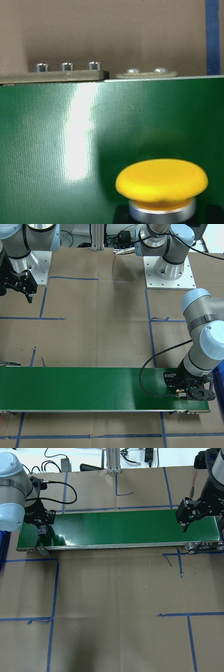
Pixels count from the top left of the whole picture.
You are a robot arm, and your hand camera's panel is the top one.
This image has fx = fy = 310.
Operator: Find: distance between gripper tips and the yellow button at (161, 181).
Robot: It's 31 mm.
